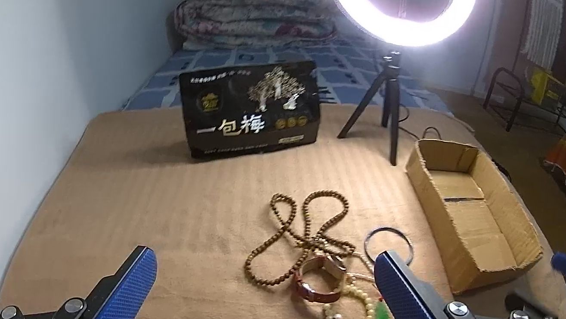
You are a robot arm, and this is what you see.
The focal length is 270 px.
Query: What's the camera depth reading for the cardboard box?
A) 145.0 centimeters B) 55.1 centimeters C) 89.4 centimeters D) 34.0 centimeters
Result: D)
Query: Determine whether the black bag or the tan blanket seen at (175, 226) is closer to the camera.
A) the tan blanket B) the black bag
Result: A)
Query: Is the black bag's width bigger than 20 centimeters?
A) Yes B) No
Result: B)
